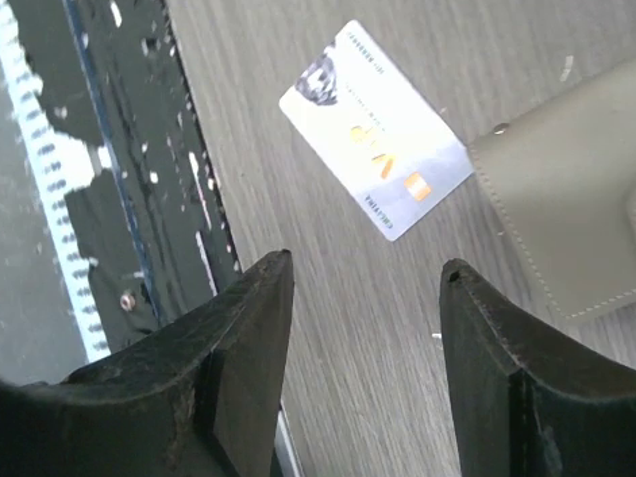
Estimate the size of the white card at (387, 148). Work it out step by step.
Actual size: about 8.4 cm
Edges: (314, 62), (435, 204)
Size in pixels = sqrt((435 - 314)^2 + (204 - 62)^2) = 187 px
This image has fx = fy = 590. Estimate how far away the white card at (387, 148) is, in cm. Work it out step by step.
Depth = focal length * actual size / size in pixels = 590 * 8.4 / 187 = 26.5 cm
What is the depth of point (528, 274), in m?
0.23
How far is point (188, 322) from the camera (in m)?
0.10
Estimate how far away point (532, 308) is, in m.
0.24
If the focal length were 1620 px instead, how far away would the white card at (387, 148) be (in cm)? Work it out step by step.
Depth = focal length * actual size / size in pixels = 1620 * 8.4 / 187 = 72.8 cm
